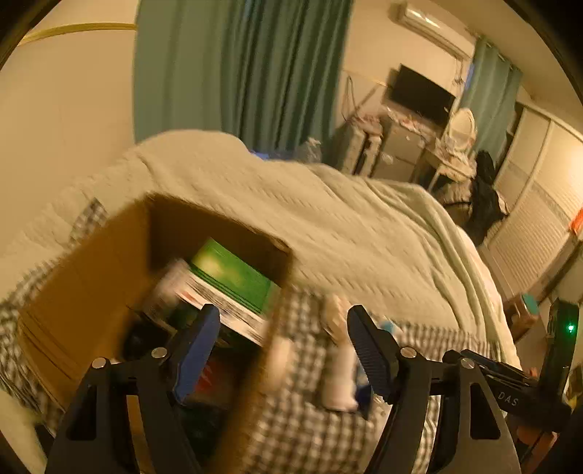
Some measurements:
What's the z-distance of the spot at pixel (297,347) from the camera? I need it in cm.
It's about 31.4 centimetres away.
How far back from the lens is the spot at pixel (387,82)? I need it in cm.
About 157.2 centimetres from the camera.
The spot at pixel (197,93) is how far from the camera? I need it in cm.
I'd estimate 100.1 centimetres.
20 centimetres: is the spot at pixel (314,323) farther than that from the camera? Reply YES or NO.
YES.
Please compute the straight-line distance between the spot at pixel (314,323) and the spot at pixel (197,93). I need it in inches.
52.2 inches or so.
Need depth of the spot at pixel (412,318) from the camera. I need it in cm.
The spot at pixel (412,318) sits about 36.3 centimetres away.
